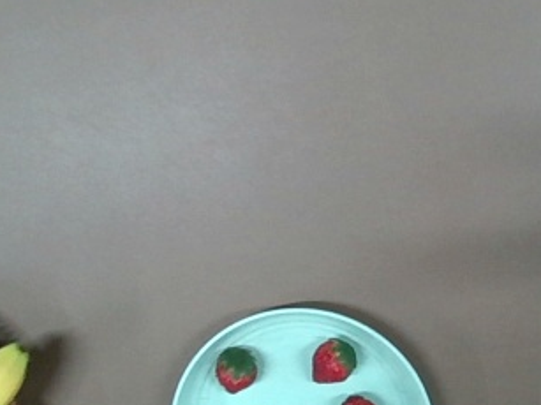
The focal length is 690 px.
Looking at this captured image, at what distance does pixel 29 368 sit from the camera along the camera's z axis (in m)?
0.556

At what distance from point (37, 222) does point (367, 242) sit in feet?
0.839

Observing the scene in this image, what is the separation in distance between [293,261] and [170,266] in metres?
0.096

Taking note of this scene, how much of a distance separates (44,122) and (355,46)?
0.242m

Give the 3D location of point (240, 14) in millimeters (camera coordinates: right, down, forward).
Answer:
(-21, -137, 504)

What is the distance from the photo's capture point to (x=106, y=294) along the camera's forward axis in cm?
54.0

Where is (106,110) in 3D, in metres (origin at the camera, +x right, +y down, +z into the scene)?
(-0.123, -0.070, 0.525)

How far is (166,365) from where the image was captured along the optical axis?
54.0 centimetres

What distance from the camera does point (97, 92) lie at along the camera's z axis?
1.720ft

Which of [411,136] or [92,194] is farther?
[92,194]

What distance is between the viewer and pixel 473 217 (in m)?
0.495

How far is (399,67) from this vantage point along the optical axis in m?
0.491

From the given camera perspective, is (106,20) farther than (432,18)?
Yes

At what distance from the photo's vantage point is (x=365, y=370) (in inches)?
20.22

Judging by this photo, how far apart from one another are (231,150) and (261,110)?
3.8cm

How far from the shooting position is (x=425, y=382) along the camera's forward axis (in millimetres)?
513

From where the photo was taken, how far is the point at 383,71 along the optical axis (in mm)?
493

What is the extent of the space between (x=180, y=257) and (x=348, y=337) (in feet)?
0.464

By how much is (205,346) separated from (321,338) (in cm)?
8.7

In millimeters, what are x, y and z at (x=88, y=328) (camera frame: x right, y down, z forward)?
(-143, 100, 546)

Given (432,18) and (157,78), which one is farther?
(157,78)
